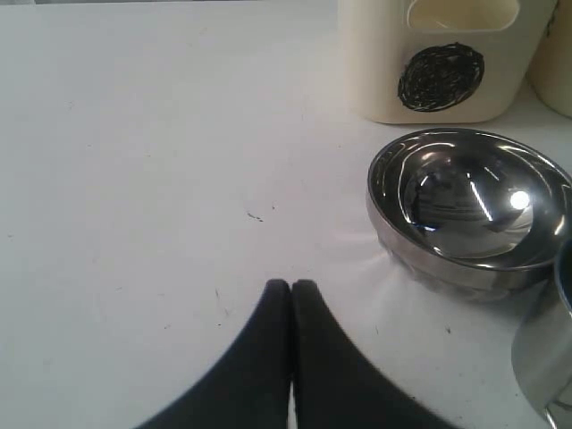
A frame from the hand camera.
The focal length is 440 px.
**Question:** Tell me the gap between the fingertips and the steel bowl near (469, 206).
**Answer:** 18.2 centimeters.

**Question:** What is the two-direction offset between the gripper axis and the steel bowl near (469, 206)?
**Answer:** Right by 10.8 centimeters, down by 2.7 centimeters.

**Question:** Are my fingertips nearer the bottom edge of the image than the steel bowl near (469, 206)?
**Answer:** Yes.

